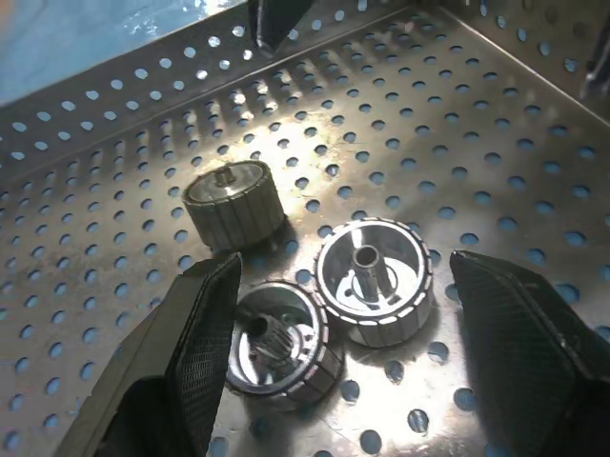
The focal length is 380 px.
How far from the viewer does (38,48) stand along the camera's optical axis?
0.33 m

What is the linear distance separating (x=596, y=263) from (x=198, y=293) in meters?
0.12

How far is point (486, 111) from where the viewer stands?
0.16 metres

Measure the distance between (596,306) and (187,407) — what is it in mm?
113

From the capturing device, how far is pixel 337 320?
107mm

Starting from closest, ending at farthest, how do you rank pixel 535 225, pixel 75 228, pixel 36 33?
pixel 535 225 < pixel 75 228 < pixel 36 33

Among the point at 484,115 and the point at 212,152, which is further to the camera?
the point at 212,152

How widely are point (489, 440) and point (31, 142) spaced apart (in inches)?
10.27

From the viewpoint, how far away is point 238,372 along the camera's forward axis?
103mm

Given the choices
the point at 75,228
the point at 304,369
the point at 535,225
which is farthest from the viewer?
the point at 75,228

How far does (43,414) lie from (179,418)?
0.11 meters

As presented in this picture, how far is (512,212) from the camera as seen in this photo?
129 mm

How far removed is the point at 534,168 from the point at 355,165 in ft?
0.22

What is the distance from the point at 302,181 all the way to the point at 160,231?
0.224 feet

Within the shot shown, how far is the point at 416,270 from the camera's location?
107 millimetres

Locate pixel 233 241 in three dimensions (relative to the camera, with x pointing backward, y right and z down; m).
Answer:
(-0.140, -0.026, 0.004)

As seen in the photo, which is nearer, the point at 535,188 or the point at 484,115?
the point at 535,188

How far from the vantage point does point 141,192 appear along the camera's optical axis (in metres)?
0.19

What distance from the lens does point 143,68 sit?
0.21m

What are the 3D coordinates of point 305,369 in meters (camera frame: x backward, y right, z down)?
(-0.097, 0.000, 0.037)

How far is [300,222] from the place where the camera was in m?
0.15

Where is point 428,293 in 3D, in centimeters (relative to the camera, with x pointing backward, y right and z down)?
(-10.4, 3.5, 1.8)
